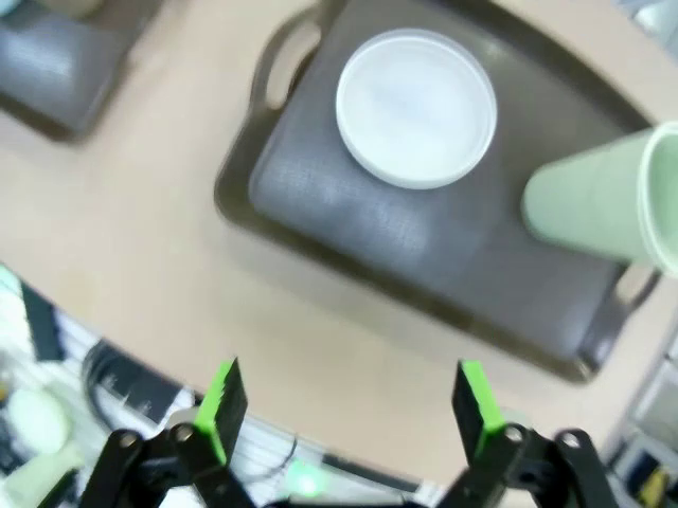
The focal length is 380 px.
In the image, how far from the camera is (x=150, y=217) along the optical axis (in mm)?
301

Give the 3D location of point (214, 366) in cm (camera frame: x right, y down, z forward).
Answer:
(-11.4, 9.2, 32.0)

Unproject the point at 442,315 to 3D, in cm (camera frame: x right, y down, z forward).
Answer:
(8.0, 4.3, 30.2)

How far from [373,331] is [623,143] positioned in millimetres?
239

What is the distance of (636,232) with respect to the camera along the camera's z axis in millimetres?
163

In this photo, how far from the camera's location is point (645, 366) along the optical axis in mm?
342

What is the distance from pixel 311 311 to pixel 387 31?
25.0 cm

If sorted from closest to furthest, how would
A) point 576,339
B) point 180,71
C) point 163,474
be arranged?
1. point 163,474
2. point 180,71
3. point 576,339

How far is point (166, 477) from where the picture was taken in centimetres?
8.7

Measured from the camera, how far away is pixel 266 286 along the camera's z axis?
31.3 centimetres

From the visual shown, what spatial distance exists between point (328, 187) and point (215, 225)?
98 millimetres

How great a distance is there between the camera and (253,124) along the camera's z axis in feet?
0.906

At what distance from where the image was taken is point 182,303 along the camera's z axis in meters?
0.312

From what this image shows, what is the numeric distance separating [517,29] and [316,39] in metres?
0.184

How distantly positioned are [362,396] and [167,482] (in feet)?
0.841

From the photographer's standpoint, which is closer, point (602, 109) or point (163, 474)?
point (163, 474)

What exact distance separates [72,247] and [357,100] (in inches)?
11.32

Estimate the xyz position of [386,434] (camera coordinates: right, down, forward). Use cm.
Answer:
(4.0, 16.1, 33.6)

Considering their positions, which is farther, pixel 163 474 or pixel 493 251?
pixel 493 251

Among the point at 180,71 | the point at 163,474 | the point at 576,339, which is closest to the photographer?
the point at 163,474

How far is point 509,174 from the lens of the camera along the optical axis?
30.6cm

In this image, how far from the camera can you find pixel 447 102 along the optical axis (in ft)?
0.890

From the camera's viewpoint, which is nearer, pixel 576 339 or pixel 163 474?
pixel 163 474
